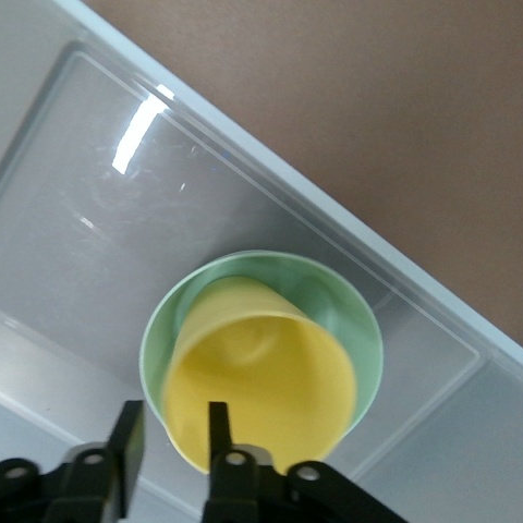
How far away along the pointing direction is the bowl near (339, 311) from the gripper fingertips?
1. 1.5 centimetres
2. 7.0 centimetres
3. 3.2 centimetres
2
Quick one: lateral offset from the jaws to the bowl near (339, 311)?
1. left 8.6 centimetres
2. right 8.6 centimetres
2
